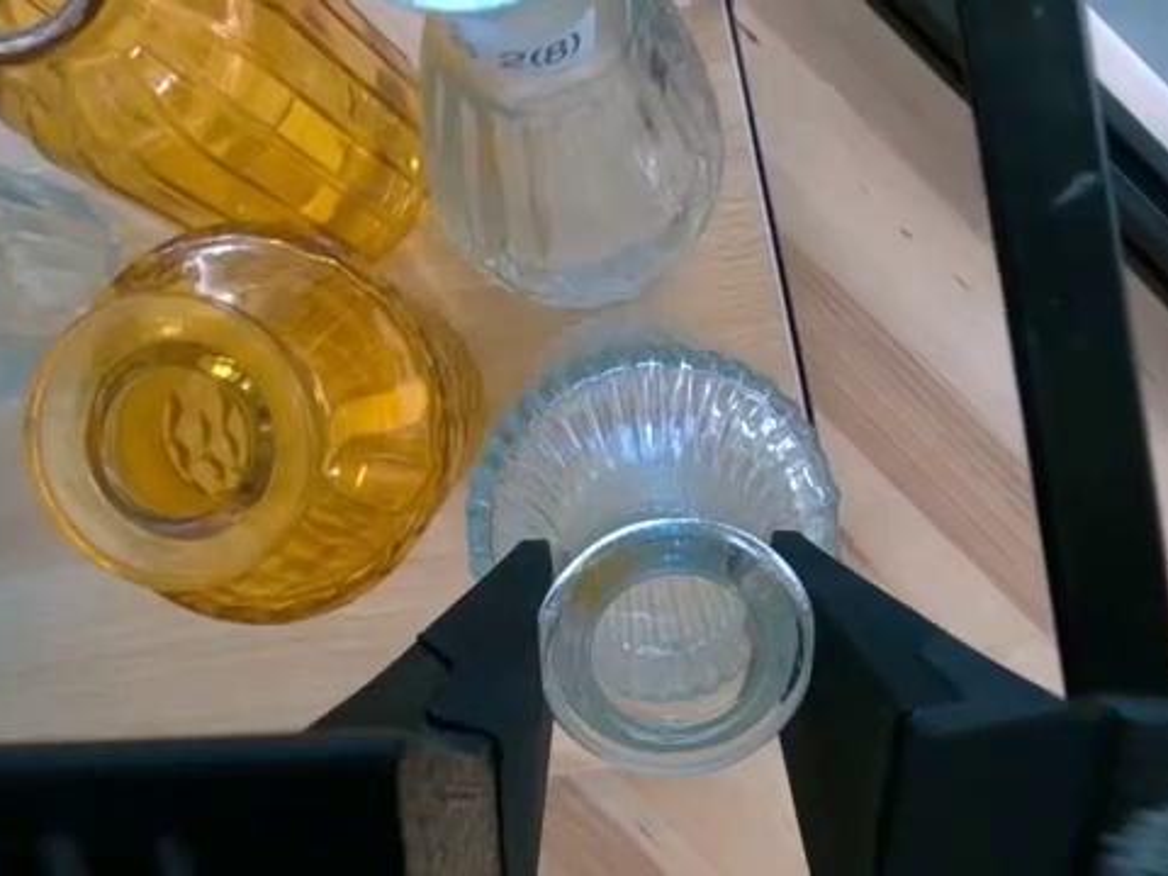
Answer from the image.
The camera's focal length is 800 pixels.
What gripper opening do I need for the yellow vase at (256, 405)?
62 millimetres
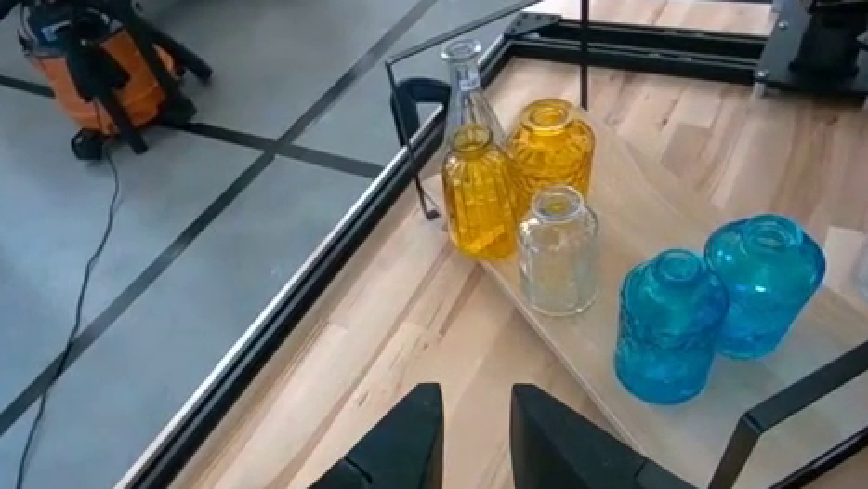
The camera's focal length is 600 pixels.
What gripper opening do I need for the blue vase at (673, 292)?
57 millimetres
